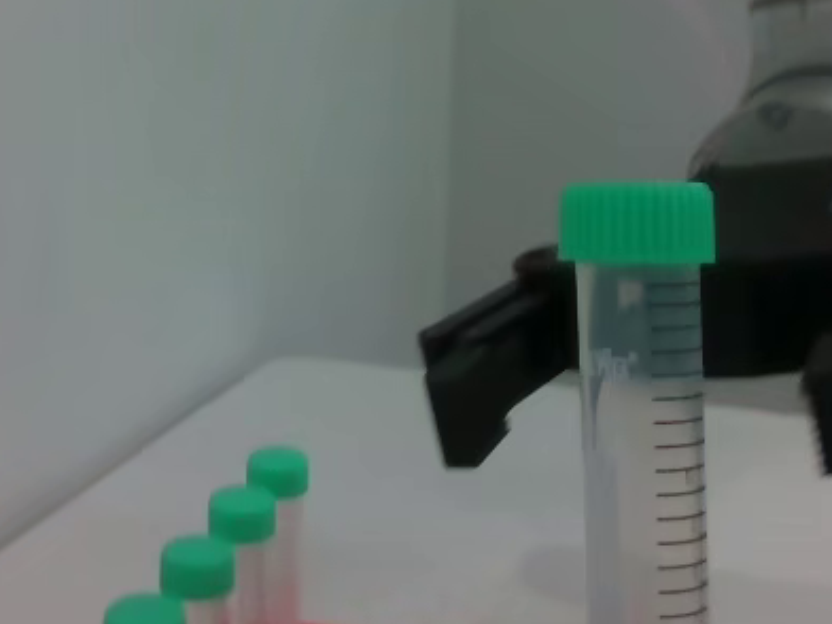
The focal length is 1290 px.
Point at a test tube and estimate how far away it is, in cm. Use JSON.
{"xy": [198, 563], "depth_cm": 35.0}
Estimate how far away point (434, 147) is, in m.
1.150
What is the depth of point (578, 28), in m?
1.159
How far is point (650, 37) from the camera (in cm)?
114.4
